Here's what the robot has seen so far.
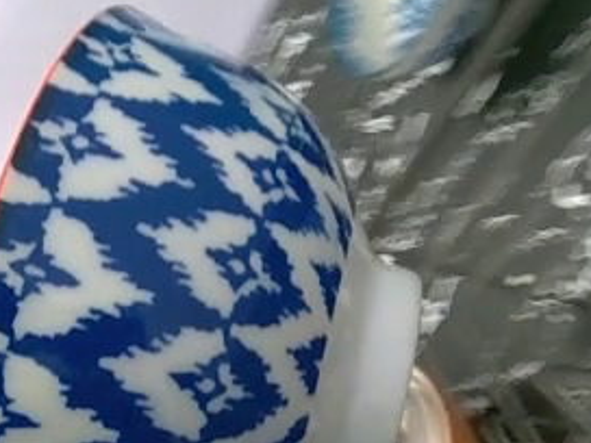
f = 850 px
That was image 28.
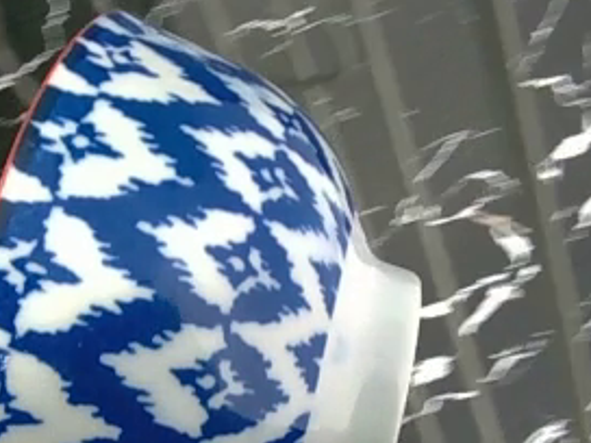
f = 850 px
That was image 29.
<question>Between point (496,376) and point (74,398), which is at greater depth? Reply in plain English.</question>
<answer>That would be point (496,376).</answer>
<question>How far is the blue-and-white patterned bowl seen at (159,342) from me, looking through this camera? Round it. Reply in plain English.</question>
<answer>I'd say 10 centimetres.</answer>
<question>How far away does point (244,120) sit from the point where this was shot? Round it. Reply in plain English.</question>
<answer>I'd estimate 12 centimetres.</answer>
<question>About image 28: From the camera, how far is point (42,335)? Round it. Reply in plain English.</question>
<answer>Roughly 10 centimetres from the viewpoint.</answer>
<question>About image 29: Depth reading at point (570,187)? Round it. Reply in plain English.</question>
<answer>Approximately 38 centimetres.</answer>
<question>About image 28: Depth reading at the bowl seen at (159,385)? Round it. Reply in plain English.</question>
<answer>About 10 centimetres from the camera.</answer>
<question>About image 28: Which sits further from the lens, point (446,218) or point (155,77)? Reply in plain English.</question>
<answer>Point (446,218).</answer>
